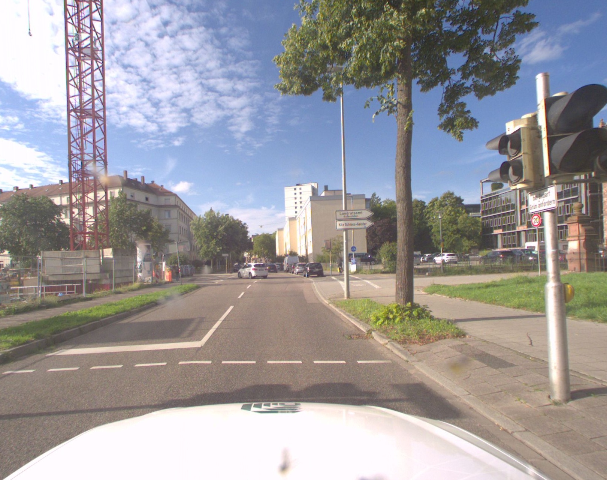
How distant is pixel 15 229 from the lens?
38642 millimetres

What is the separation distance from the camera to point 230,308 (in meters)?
12.3

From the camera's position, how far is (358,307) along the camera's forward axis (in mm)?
10770

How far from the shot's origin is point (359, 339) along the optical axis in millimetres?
7237

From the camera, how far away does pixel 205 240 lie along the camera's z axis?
61937mm

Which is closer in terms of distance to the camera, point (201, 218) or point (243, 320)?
point (243, 320)

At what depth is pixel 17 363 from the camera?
5785 mm

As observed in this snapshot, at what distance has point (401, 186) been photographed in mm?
7923

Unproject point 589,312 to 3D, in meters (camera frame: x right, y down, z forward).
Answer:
(5.76, 1.48, 7.98)

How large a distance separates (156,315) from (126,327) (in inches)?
93.8

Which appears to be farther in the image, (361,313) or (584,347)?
(361,313)

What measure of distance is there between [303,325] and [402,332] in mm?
2754

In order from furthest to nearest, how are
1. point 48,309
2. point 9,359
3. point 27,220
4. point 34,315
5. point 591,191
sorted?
point 591,191
point 27,220
point 48,309
point 34,315
point 9,359

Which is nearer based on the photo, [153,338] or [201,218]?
[153,338]

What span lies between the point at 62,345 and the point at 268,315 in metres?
5.36

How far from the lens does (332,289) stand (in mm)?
18148

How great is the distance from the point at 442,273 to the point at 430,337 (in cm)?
2309

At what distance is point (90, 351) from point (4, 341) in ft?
6.18

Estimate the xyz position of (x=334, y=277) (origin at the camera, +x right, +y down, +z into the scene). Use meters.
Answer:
(2.58, 3.36, 32.62)

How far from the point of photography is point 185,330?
27.6ft

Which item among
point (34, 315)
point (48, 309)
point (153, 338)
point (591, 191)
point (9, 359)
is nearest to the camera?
point (9, 359)

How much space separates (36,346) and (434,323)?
8.12 m

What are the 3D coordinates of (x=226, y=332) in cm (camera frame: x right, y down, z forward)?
(-176, 207, 798)
